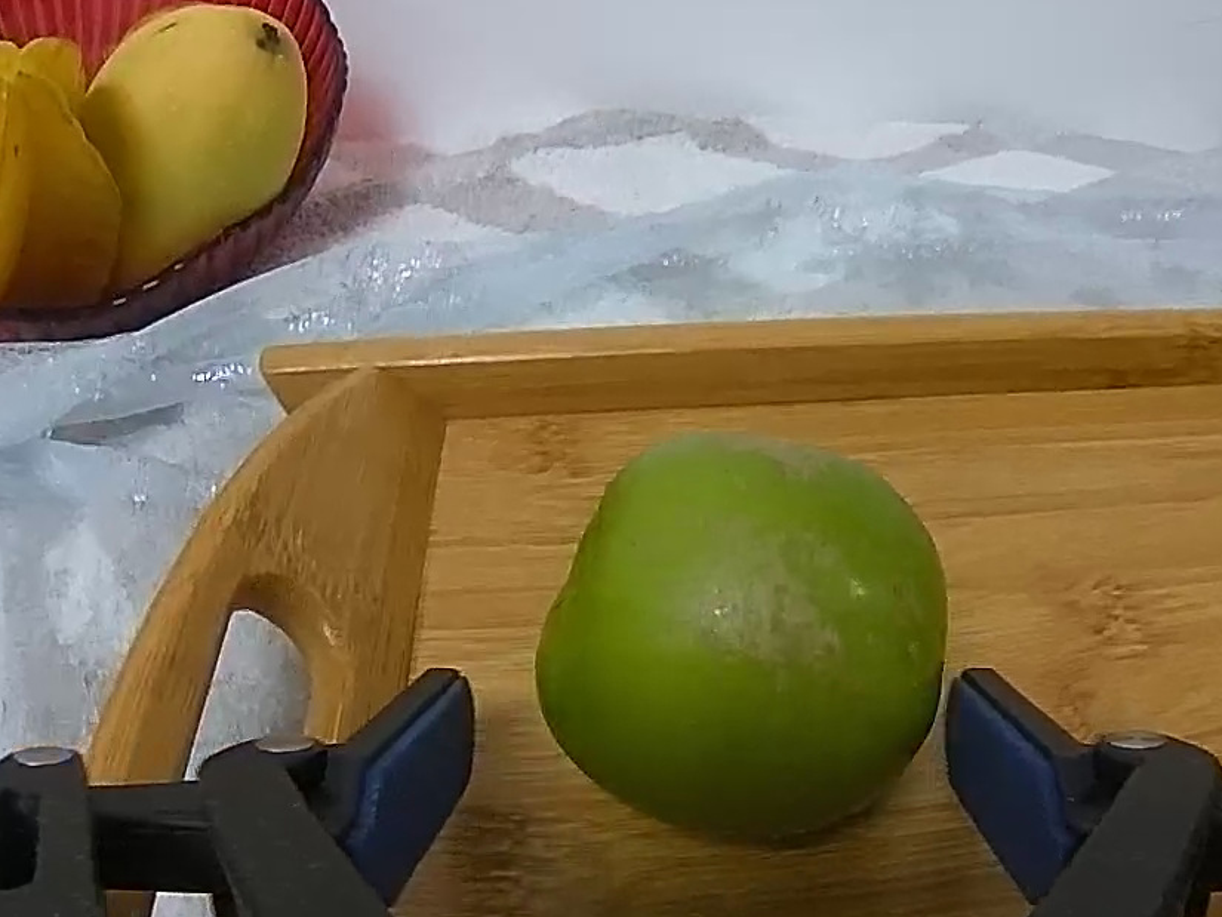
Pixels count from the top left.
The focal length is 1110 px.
Operator: Which direction must the wooden tray @ column 1221, row 532 be moved, horizontally, to be centred in the photograph?
(a) left
(b) right
Robot: (a) left
Operator: The wooden tray @ column 1221, row 532 stays put; if you carried the green fruit @ column 742, row 639 there, would you move it right or left across the image?
(a) left
(b) right
Robot: (b) right
Operator: Which way, closer to the camera or farther from it, must the wooden tray @ column 1221, row 532 be carried to arrive at the green fruit @ column 742, row 639?
(a) farther
(b) closer
Robot: (b) closer
